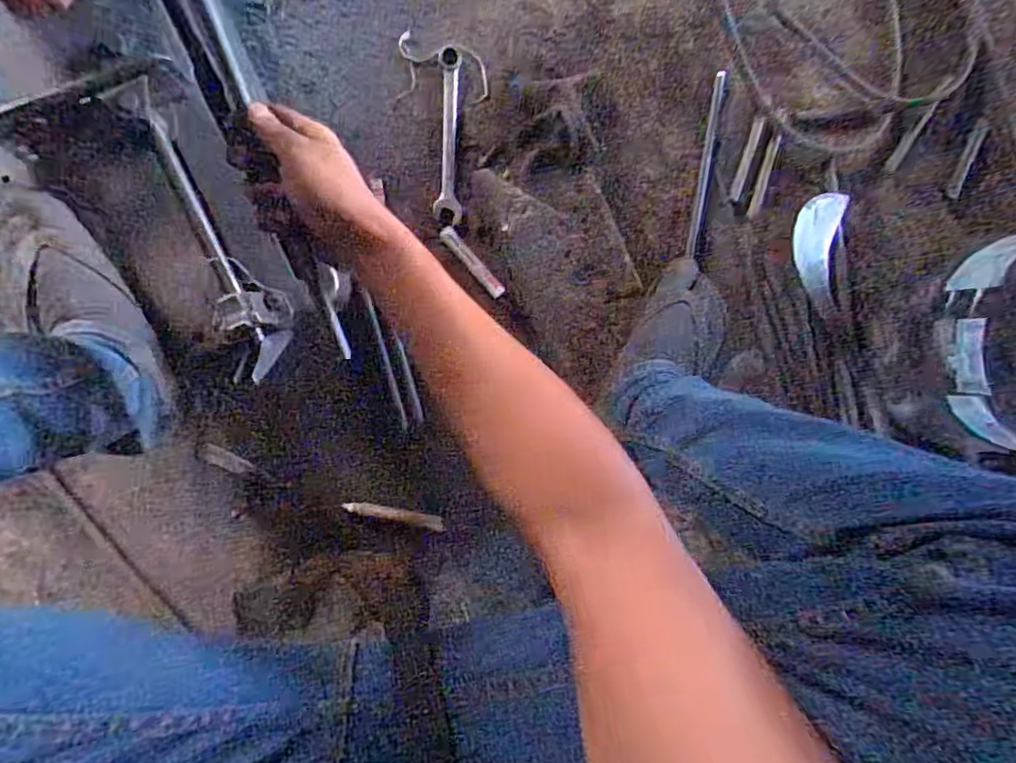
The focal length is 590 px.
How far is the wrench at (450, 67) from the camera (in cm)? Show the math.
Edge pixels: (446, 48), (448, 226)
Real size parallel to the image plane ≈ 20.5 cm
Size in the image = √((448 − 446)² + (226 − 48)²) = 178 px
Distance from the camera = focal length × real size ÷ size in the image = 590 × 20.5 ÷ 178 = 67.9 cm
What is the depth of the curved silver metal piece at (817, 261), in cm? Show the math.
Edge pixels: (835, 192), (819, 312)
Real size parallel to the image plane ≈ 14.7 cm
Size in the image = √((835 − 819)² + (312 − 192)²) = 121 px
Distance from the camera = focal length × real size ÷ size in the image = 590 × 14.7 ÷ 121 = 71.7 cm
